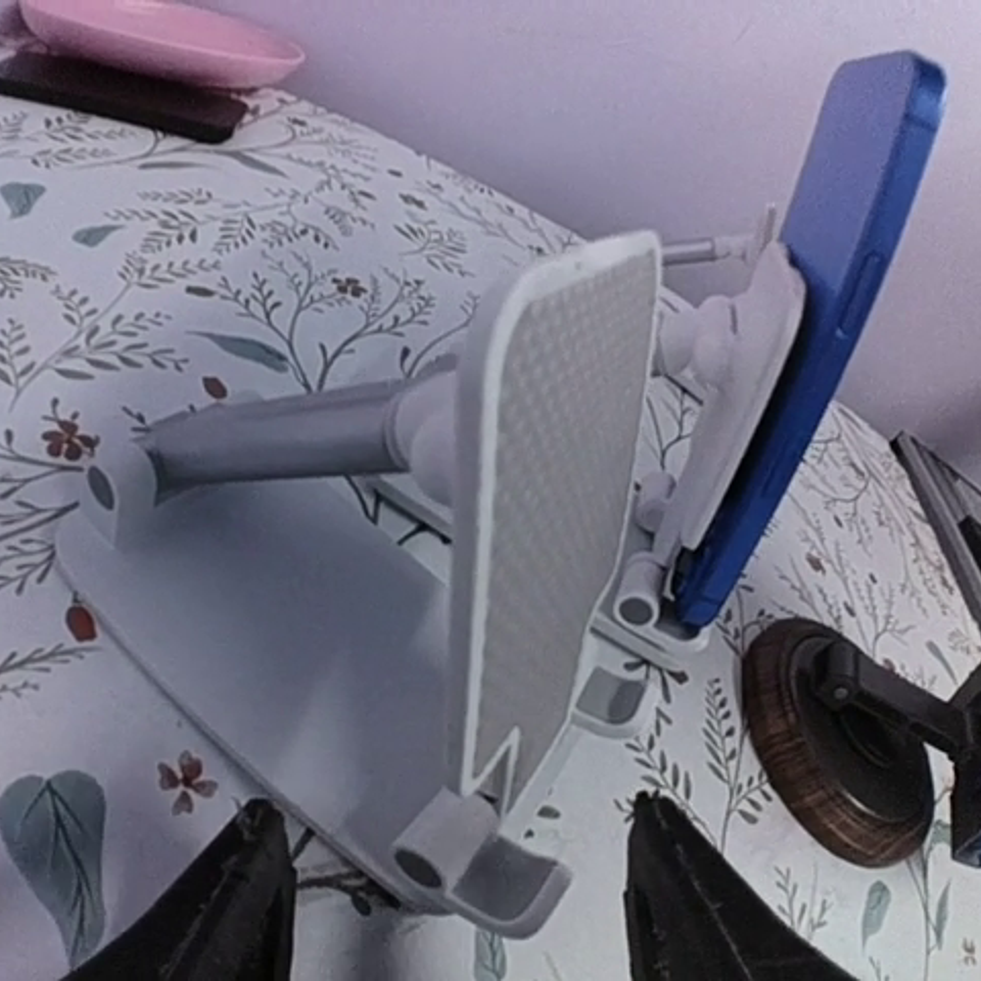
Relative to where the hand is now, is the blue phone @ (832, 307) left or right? right
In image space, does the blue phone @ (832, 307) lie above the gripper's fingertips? Yes
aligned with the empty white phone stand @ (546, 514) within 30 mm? No
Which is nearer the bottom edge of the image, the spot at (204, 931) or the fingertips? The spot at (204, 931)
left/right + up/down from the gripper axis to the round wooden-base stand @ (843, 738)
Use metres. 0.116 to the right, 0.061 down
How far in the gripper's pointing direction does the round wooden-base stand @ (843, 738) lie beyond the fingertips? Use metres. 0.066
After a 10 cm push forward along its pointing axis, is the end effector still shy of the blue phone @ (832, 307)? No
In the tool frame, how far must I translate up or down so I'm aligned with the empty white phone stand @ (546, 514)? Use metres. 0.048 up
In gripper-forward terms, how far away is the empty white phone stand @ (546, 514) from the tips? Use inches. 0.4
